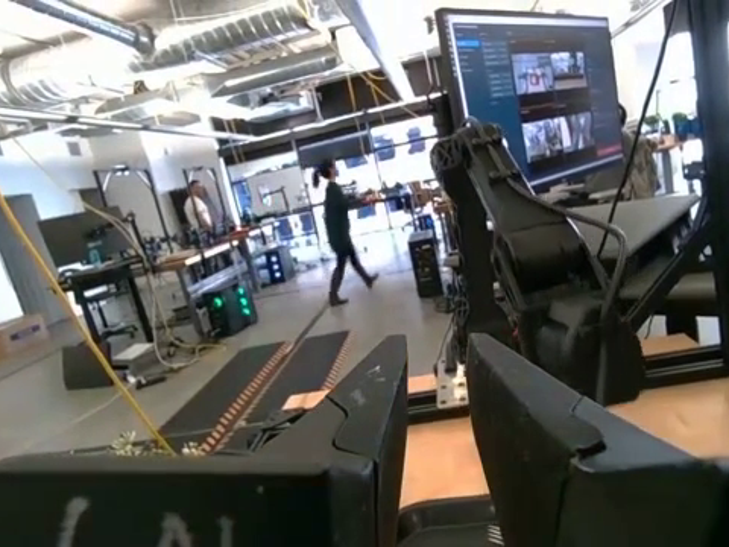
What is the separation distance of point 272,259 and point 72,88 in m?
2.411

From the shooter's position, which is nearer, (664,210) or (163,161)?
(664,210)

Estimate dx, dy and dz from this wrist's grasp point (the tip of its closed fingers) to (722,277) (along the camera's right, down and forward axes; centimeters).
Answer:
(48.0, -1.5, 54.4)

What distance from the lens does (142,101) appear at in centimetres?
499.1

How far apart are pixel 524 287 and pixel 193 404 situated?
3.040 metres

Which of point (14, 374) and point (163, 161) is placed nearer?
point (14, 374)

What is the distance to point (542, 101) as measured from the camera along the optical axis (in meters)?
1.167

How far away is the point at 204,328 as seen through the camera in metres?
4.498

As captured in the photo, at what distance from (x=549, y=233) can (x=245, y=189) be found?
17.475 feet

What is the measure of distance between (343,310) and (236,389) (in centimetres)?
143.8

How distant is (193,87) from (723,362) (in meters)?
5.289

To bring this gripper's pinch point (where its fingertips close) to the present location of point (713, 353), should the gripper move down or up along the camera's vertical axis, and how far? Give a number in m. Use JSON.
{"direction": "down", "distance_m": 0.101}

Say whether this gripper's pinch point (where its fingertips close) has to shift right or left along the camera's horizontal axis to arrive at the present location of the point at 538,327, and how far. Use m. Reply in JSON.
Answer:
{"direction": "right", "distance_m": 0.129}

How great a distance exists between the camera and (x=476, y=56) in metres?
1.032

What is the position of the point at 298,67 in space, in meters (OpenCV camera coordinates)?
(-0.653, -2.045, 4.935)

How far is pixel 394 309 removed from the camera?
407.6 centimetres

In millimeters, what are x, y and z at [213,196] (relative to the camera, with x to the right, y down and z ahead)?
(-1618, -822, 5371)

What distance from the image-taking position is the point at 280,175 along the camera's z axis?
5.421m

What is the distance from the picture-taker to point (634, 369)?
352 millimetres

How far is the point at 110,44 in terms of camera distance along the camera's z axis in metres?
4.191

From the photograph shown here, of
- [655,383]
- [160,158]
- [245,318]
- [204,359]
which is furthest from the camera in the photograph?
[160,158]

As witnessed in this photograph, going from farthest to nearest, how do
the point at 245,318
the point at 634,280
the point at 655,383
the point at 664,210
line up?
1. the point at 245,318
2. the point at 664,210
3. the point at 634,280
4. the point at 655,383

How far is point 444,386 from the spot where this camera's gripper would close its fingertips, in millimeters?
729

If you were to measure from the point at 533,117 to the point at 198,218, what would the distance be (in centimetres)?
439.5

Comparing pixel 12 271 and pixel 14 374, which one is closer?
pixel 14 374

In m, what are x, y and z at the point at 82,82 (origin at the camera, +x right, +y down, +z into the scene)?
(-2.442, -1.653, 4.371)

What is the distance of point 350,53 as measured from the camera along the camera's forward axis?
16.225 feet
